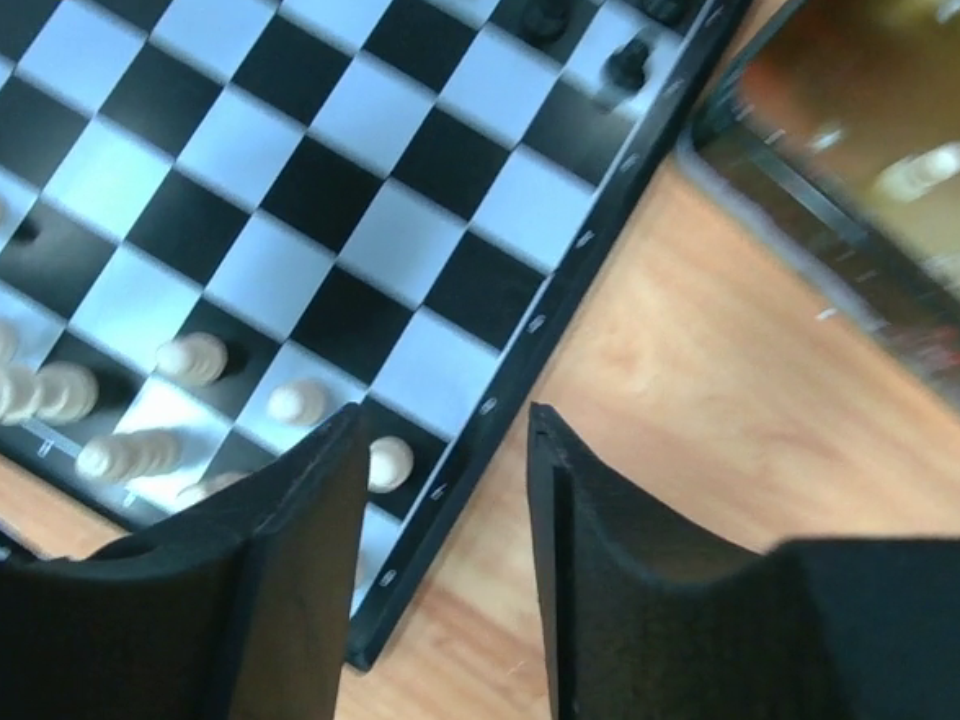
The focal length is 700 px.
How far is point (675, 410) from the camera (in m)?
0.250
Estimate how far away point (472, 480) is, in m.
0.228
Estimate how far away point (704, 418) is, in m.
0.250
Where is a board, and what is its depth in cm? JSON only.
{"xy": [320, 175], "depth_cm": 23.5}
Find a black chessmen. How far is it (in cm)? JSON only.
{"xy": [546, 17], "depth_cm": 24.0}
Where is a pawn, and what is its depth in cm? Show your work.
Pixel: (392, 457)
Edge pixels: (389, 491), (391, 437)
Size in the image = √((391 - 389)² + (491 - 437)²) = 54 px
Physical size ≈ 1.7 cm
Distance = focal length × physical size / size in the image = 700 × 1.7 / 54 = 22.0 cm
